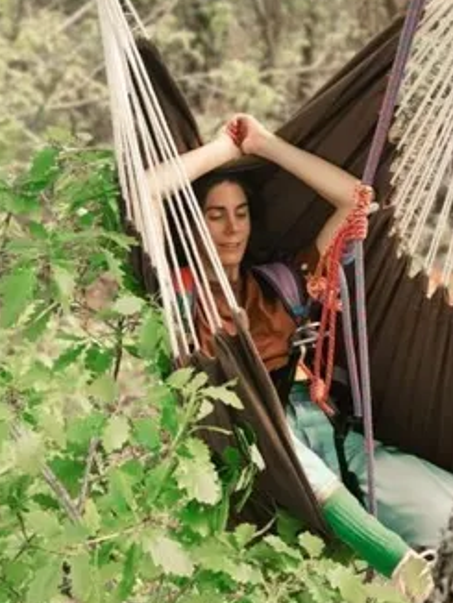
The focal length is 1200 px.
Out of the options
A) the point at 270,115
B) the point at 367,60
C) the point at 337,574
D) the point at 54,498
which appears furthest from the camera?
the point at 270,115

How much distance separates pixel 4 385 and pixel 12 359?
0.54m

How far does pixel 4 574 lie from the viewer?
4.84ft

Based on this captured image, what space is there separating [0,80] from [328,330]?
330cm

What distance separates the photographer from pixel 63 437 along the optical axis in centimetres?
159

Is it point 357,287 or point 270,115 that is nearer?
point 357,287

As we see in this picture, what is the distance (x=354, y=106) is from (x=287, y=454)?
706 millimetres

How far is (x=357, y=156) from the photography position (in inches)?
86.9

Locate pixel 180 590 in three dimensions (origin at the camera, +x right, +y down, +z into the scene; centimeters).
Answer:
(-6, 39, 163)

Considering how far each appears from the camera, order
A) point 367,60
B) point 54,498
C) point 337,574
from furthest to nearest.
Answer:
point 367,60 → point 54,498 → point 337,574

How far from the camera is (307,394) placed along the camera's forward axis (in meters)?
2.20

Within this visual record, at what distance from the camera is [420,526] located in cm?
207

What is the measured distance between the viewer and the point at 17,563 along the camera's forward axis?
147cm

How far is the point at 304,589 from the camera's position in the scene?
1709 millimetres

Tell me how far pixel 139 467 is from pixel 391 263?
851 millimetres

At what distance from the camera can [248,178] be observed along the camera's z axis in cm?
232

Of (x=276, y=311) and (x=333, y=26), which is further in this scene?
(x=333, y=26)

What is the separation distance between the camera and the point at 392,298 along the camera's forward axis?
221 cm

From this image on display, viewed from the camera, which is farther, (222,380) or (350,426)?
(350,426)

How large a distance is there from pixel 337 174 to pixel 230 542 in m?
0.83

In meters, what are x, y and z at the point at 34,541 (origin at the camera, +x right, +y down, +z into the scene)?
(-0.24, 0.29, 1.48)

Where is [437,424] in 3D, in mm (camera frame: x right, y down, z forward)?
(386, 225, 2197)

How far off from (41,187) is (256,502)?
0.59 metres
